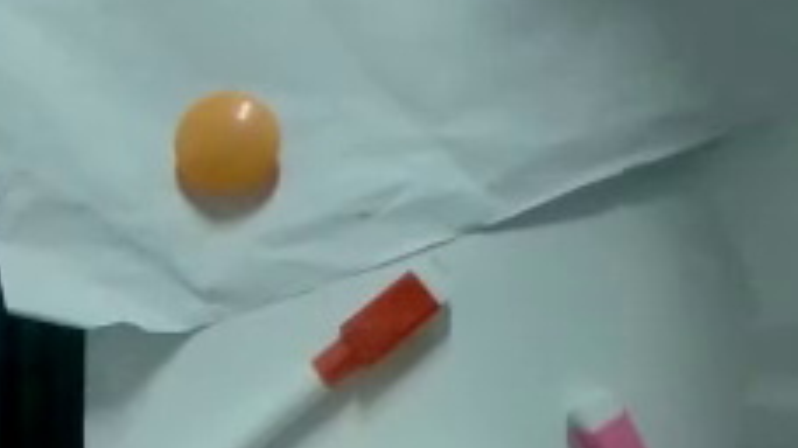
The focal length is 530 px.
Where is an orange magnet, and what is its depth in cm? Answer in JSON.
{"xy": [222, 152], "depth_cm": 13.8}
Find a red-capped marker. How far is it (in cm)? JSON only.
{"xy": [372, 330], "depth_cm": 13.0}
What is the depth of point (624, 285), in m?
0.15
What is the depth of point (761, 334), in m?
0.15
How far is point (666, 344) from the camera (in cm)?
14.8
